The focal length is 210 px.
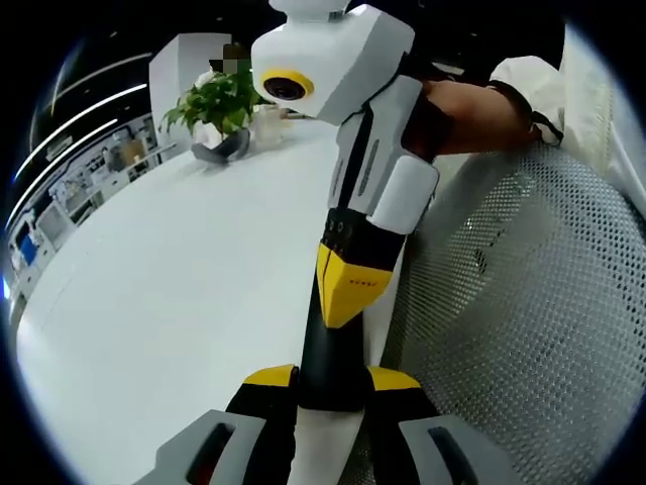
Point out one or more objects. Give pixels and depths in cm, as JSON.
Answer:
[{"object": "black remote control", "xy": [331, 349], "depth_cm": 11.6}]

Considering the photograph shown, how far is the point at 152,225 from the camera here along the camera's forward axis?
0.270 metres

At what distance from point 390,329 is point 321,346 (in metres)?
0.062

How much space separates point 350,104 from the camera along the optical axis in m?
0.096

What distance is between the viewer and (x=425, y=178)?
70 mm

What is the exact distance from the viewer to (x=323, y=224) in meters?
0.248

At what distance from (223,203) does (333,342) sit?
11.47 inches

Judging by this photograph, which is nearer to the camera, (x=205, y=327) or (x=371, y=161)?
(x=371, y=161)

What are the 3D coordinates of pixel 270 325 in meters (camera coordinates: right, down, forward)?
(-0.049, 0.050, 0.151)

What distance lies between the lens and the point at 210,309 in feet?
0.522

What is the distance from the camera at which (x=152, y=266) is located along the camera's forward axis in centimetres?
19.7

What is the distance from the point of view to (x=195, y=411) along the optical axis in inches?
3.70

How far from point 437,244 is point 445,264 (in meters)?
0.025

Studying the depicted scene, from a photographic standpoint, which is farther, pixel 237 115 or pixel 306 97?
pixel 237 115

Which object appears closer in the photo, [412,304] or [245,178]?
[412,304]

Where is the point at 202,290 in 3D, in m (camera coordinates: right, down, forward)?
(-0.125, 0.029, 0.174)

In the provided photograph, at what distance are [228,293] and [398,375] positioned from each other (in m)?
0.153

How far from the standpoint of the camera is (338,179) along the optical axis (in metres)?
0.125
